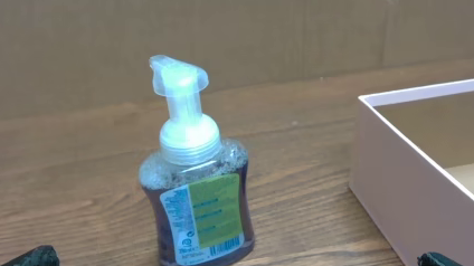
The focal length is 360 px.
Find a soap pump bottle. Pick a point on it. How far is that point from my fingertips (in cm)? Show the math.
Where the fingertips would meet: at (237, 264), depth ~ 9.5 cm
Soap pump bottle: at (192, 173), depth ~ 25.2 cm
Ahead = object depth - fingertip depth = 25.2 - 9.5 = 15.7 cm
Right of the fingertips ~ -3.2 cm
Down from the fingertips ~ -0.8 cm
Straight-line distance = sqrt(ahead**2 + right**2 + down**2) = sqrt(15.7**2 + (-3.2)**2 + (-0.8)**2) = 16.0 cm
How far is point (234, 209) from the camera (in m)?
0.278
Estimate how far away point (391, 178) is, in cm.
29.1
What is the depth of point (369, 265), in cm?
29.4
